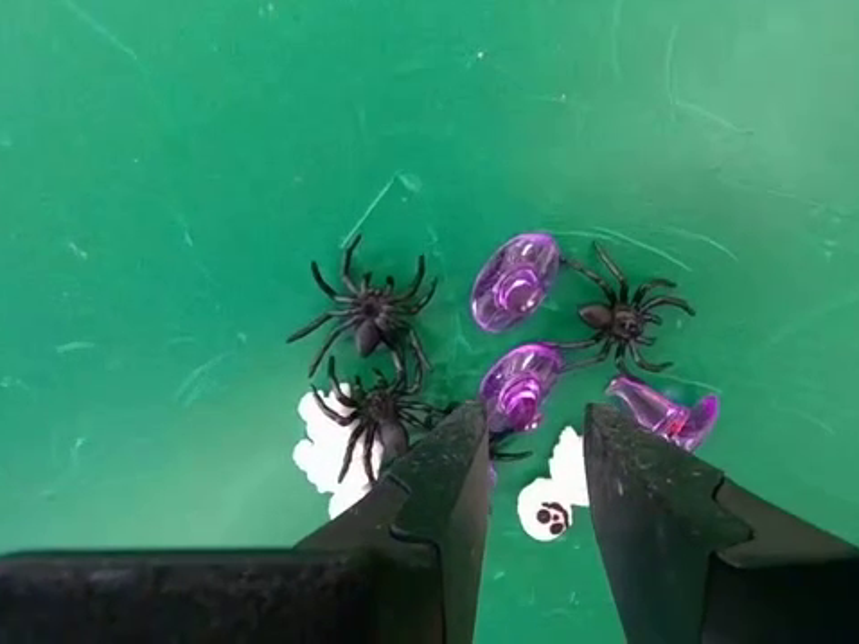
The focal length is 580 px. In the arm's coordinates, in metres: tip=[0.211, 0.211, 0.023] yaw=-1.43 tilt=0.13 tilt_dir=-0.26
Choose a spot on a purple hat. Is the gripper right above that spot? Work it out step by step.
Purple hat: pixel (522, 382)
Spot straight below the gripper: (524, 385)
Gap right in the image: about 0.000 m
Gap up in the image: about 0.000 m
Image right, in the arm's axes = (cos(yaw), sin(yaw)) = (cos(-1.43), sin(-1.43)) = (0.140, -0.990)
Image up, in the arm's axes = (-sin(yaw), cos(yaw)) = (0.990, 0.140)
Move = gap right * image right + gap up * image up = 0.000 * (0.140, -0.990) + 0.000 * (0.990, 0.140) = (0.000, 0.000) m
Target = tip + move = (0.211, 0.211) + (0.000, 0.000) = (0.211, 0.211) m
Length of the move = sqrt(0.000^2 + 0.000^2) = 0.000 m
Lined up (within 0.02 m)? 0.000 < 0.02, so yes
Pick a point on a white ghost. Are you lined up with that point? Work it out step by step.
White ghost: pixel (556, 504)
Spot straight below the gripper: (524, 385)
Gap right in the image: about 0.008 m
Gap up in the image: about -0.029 m
Image right, in the arm's axes = (cos(yaw), sin(yaw)) = (cos(-1.43), sin(-1.43)) = (0.140, -0.990)
Image up, in the arm's axes = (-sin(yaw), cos(yaw)) = (0.990, 0.140)
Move = gap right * image right + gap up * image up = 0.008 * (0.140, -0.990) + (-0.029) * (0.990, 0.140) = (-0.028, -0.012) m
Target = tip + move = (0.211, 0.211) + (-0.028, -0.012) = (0.183, 0.199) m
Length of the move = sqrt((-0.028)^2 + (-0.012)^2) = 0.030 m
Lined up (within 0.02 m)? 0.030 >= 0.02, so no
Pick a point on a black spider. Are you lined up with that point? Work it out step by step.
Black spider: pixel (376, 414)
Spot straight below the gripper: (524, 385)
Gap right in the image: about -0.033 m
Gap up in the image: about -0.004 m
Image right, in the arm's axes = (cos(yaw), sin(yaw)) = (cos(-1.43), sin(-1.43)) = (0.140, -0.990)
Image up, in the arm's axes = (-sin(yaw), cos(yaw)) = (0.990, 0.140)
Move = gap right * image right + gap up * image up = -0.033 * (0.140, -0.990) + (-0.004) * (0.990, 0.140) = (-0.009, 0.032) m
Target = tip + move = (0.211, 0.211) + (-0.009, 0.032) = (0.202, 0.243) m
Length of the move = sqrt((-0.009)^2 + 0.032^2) = 0.033 m
Lined up (within 0.02 m)? 0.033 >= 0.02, so no
